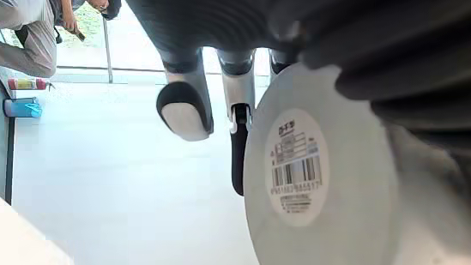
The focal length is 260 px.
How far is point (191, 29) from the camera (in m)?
0.079
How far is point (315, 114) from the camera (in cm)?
8.0
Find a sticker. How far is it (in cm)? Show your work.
Location: (296, 151)
Edges: (297, 109), (297, 225)
Apparent size = 225 - 109 = 116 px
True size ≈ 3.9 cm
Distance from the camera = focal length · true size / apparent size = 260 · 3.9 / 116 = 8.7 cm
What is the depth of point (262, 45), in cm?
8.6
